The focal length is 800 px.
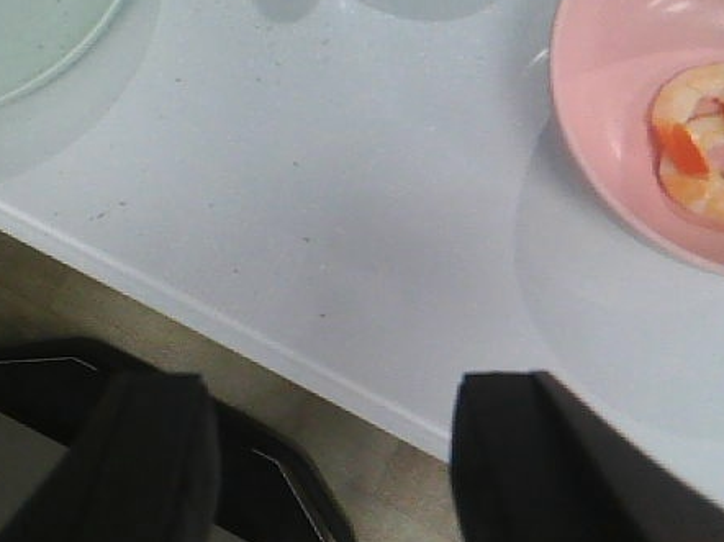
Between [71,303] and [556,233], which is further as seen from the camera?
[71,303]

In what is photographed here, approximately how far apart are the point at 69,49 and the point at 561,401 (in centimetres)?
26.4

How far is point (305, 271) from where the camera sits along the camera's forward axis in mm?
297

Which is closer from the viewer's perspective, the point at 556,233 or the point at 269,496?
the point at 556,233

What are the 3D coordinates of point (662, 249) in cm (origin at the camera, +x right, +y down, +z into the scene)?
(8.9, -0.7, 24.2)

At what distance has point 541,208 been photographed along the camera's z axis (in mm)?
301

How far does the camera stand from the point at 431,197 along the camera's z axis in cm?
30.1

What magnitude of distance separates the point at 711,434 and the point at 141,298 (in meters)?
0.207

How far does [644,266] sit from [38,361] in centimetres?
84.7

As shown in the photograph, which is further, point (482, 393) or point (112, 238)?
point (112, 238)

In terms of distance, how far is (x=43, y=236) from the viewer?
29.8 centimetres

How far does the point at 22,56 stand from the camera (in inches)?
11.95

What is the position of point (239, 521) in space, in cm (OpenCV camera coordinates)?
(-13.6, 27.7, 90.9)

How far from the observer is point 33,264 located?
1105 millimetres

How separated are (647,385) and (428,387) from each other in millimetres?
76

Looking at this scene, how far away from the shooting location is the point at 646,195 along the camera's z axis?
29.2 centimetres

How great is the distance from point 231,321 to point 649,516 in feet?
0.749

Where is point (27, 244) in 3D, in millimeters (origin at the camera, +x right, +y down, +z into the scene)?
(-128, -10, 302)

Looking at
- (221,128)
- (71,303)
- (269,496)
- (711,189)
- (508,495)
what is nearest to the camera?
(508,495)

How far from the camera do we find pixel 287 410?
3.374ft

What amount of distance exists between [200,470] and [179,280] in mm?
205

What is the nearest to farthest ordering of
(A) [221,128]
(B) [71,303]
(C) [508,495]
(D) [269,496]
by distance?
(C) [508,495] → (A) [221,128] → (D) [269,496] → (B) [71,303]

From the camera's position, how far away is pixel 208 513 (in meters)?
0.103
